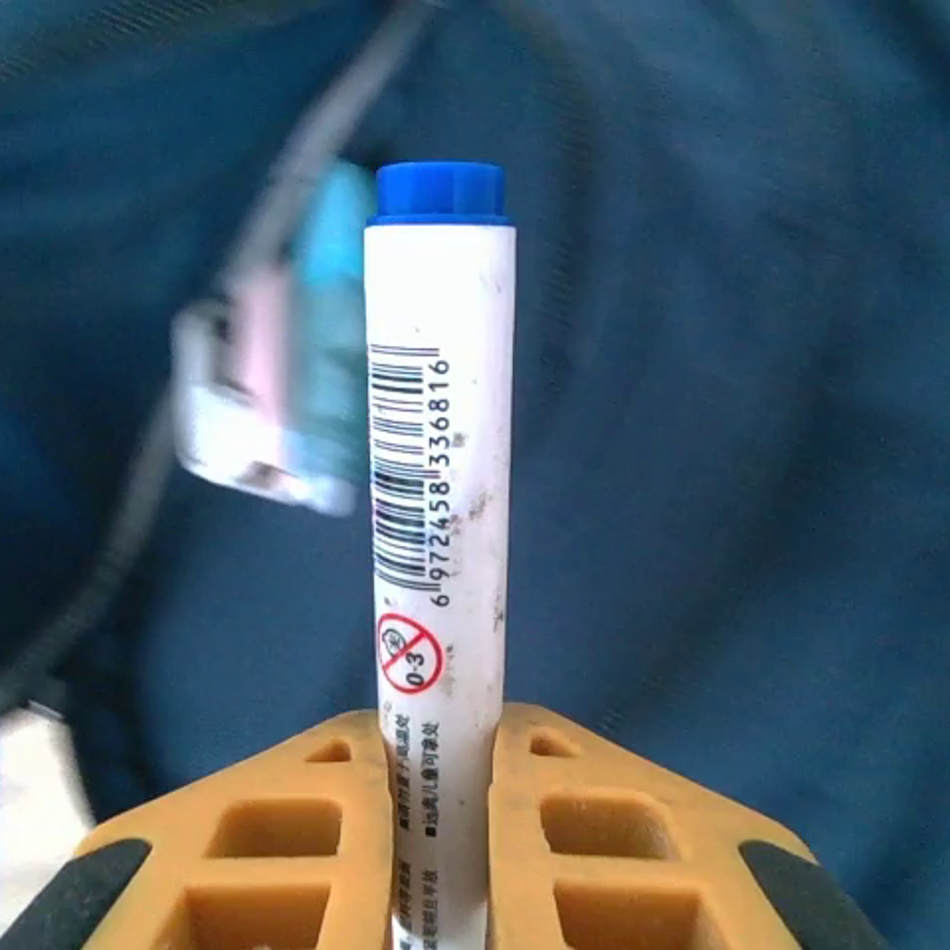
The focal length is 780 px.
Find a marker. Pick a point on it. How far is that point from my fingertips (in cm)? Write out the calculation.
Where the fingertips would meet: at (446, 751), depth ≈ 9.4 cm
Marker: at (438, 495), depth ≈ 7.2 cm
Ahead = object depth - fingertip depth = 7.2 - 9.4 = -2.2 cm
Right of the fingertips ≈ -0.1 cm
Down from the fingertips ≈ -3.2 cm
Distance = √(ahead² + right² + down²) = √((-2.2)² + (-0.1)² + (-3.2)²) = 3.9 cm
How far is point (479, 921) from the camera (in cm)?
8.6
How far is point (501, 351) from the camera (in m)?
0.071
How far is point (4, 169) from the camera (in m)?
0.156
